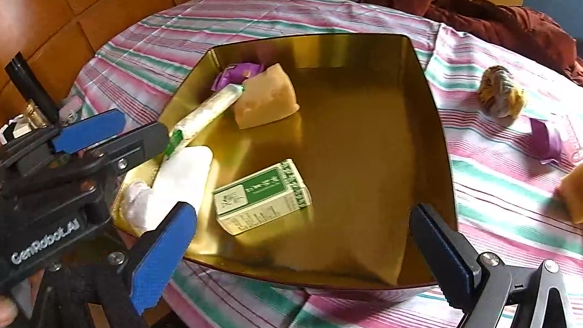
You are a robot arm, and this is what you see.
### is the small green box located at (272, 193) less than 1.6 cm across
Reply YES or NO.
NO

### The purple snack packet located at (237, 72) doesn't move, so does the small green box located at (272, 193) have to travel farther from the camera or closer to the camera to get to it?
Farther

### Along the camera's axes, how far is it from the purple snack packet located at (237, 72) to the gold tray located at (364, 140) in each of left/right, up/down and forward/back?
Right by 14.5 cm; down by 8.3 cm; back by 6.3 cm

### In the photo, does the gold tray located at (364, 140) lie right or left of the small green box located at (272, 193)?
Right

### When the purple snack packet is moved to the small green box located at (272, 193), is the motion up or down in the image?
Down

